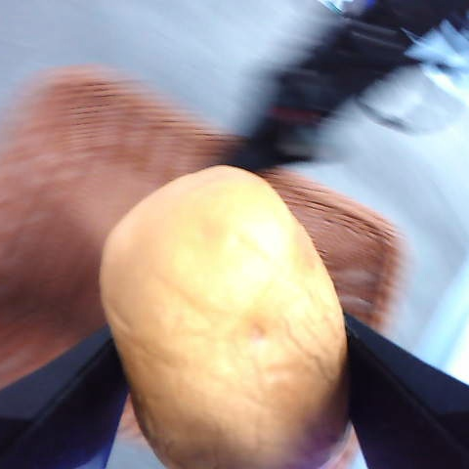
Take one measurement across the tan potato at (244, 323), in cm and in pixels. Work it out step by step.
Physical span ≈ 5.1 cm
Edge pixels: (122, 360), (335, 296)
Apparent span = sqrt((335 - 122)^2 + (360 - 296)^2) = 222 px
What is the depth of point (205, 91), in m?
0.627
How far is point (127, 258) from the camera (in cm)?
9.5
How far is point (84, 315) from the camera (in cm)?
32.4
